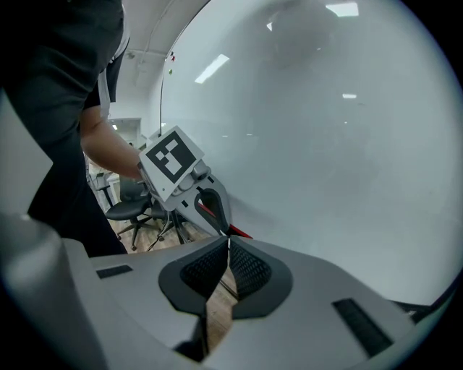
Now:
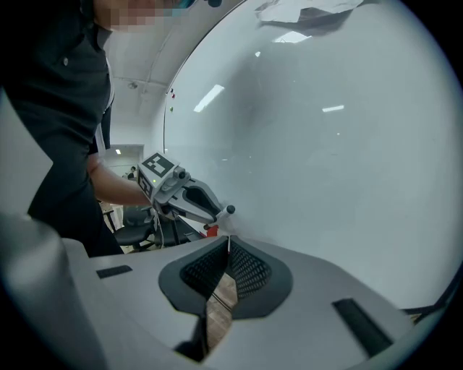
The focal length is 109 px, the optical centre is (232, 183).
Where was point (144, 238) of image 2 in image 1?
[141, 211]
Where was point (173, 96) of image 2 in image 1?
[173, 58]
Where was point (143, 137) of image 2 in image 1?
[140, 110]
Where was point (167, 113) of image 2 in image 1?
[165, 77]
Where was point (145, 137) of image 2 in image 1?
[142, 110]
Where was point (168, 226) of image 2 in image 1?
hidden
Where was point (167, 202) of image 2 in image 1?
moved
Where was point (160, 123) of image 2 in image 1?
[158, 95]
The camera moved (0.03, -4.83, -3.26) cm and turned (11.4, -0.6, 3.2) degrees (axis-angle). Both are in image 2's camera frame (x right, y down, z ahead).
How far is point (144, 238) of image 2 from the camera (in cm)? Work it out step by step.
Same point in image 1: (141, 211)
Lens distortion: too large to triangulate
Depth: about 102.4 cm
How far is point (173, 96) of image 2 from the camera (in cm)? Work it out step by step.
Same point in image 1: (173, 58)
Lens distortion: too large to triangulate
Depth: about 49.5 cm
